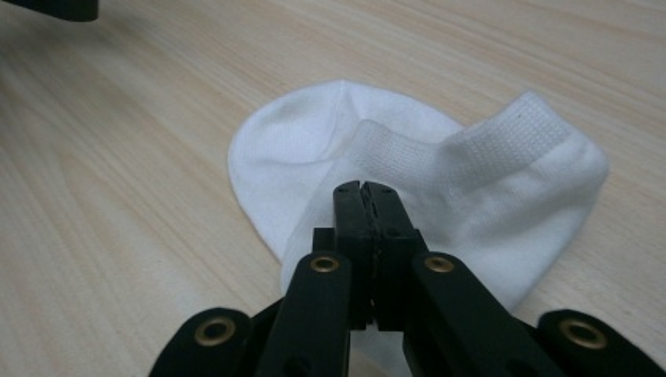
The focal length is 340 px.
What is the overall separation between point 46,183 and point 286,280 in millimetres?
119

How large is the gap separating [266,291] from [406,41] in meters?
0.120

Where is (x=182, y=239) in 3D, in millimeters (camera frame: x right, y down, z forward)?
(-55, 19, 125)

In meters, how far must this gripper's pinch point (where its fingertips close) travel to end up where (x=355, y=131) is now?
0.026

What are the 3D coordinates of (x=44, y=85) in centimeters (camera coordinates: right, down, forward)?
(-14.7, -5.2, 17.3)

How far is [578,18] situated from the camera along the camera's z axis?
14.4 centimetres

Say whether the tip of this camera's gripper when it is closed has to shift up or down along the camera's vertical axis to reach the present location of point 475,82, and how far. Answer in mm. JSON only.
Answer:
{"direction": "up", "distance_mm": 49}

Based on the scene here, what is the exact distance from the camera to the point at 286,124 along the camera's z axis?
132 mm

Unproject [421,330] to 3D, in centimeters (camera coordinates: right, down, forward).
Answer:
(1.8, 2.8, 6.7)

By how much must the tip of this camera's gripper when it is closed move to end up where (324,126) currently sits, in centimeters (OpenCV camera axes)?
(-1.2, -2.9, 1.3)

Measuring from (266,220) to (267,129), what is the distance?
0.042m

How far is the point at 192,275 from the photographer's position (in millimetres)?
118

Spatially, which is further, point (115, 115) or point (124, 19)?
point (124, 19)

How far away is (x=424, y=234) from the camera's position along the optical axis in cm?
9.3

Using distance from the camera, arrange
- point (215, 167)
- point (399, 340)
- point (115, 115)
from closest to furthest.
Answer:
point (399, 340), point (215, 167), point (115, 115)

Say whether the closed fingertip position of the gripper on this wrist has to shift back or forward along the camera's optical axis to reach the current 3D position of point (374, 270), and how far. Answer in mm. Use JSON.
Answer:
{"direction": "back", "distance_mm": 37}

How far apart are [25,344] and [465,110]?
0.580 ft

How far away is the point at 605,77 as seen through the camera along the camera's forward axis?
0.426ft

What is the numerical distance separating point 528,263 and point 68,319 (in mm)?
147

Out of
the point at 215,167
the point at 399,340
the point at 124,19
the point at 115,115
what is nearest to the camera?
the point at 399,340

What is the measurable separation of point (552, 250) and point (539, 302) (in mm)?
15

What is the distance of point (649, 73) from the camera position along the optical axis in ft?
0.420

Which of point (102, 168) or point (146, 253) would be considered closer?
point (146, 253)

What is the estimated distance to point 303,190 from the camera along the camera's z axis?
0.351 ft

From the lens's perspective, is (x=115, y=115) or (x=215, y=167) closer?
(x=215, y=167)

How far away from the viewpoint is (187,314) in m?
0.112

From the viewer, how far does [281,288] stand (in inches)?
4.14
